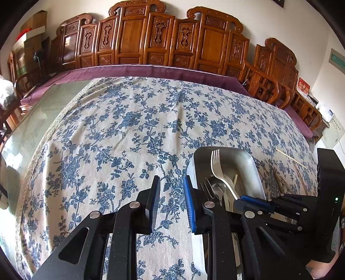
Tell me the distance between the surface at (188,127) and the floral tablecloth at pixel (129,129). [metres] 0.143
Taking 0.03 m as the threshold, is the surface at (214,231) beyond it from the camera? yep
what depth is the surface at (187,144) at
[metres] 0.289
What's the distance to the floral tablecloth at pixel (129,129) from the camera position? [metres] 0.293
Distance of the surface at (87,123) from the lens? [metres] 0.291
So how far away from us is the surface at (211,73) in this picture? [metres] 0.965
need distance the surface at (240,152) to the surface at (214,231)
[metres] 0.205
